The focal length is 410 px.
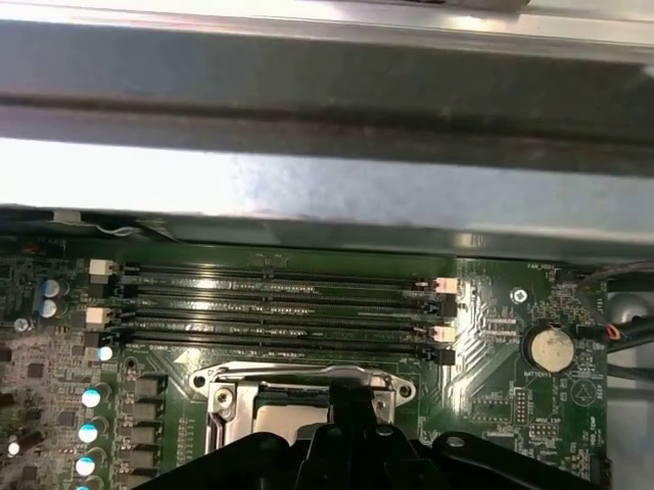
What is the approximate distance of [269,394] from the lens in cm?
18.0

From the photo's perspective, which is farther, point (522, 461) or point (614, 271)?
point (614, 271)

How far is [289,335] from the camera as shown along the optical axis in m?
0.18

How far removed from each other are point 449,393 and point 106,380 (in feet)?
0.51

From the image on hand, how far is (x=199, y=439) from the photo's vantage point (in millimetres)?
181

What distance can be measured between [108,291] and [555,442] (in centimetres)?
21.2

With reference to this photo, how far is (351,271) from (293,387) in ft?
0.19

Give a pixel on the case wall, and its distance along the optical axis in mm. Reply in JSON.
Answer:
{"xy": [307, 183], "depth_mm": 41}

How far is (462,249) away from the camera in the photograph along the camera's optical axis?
0.19 metres

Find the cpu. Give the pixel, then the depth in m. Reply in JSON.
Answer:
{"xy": [292, 421], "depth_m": 0.176}

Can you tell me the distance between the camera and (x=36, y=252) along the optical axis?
186 mm

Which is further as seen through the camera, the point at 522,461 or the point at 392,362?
the point at 392,362

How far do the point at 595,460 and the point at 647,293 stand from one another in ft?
0.29

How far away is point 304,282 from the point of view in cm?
18.6

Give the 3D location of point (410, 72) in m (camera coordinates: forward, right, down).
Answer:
(0.040, 0.009, -0.018)

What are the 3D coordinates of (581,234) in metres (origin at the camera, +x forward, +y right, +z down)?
(0.042, 0.027, -0.002)

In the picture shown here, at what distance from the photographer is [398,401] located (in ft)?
0.60

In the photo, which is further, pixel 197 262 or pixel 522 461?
pixel 197 262

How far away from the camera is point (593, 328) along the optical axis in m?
0.19
